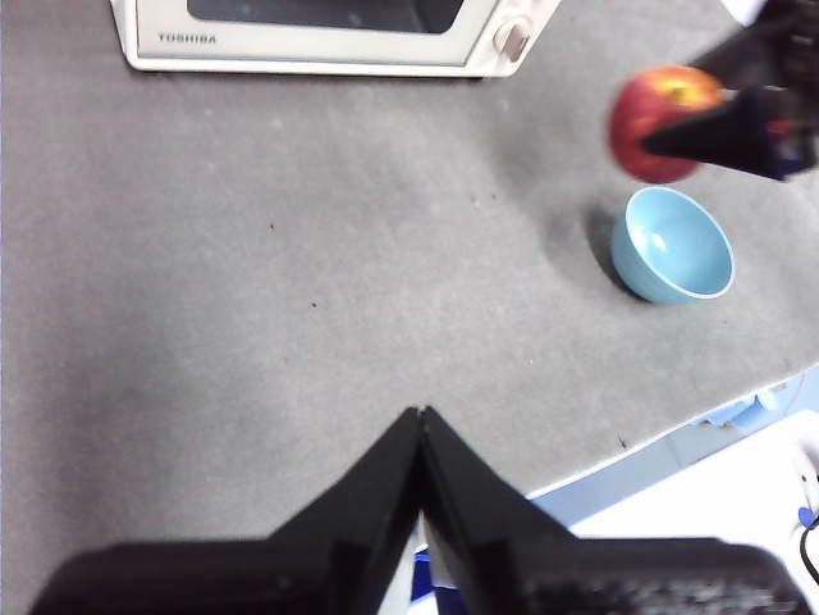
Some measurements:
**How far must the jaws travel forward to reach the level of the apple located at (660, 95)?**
About 28.4 cm.

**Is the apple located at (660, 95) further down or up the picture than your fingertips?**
Up.

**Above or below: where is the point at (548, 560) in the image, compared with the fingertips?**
Below.

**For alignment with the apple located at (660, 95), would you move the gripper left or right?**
Right.

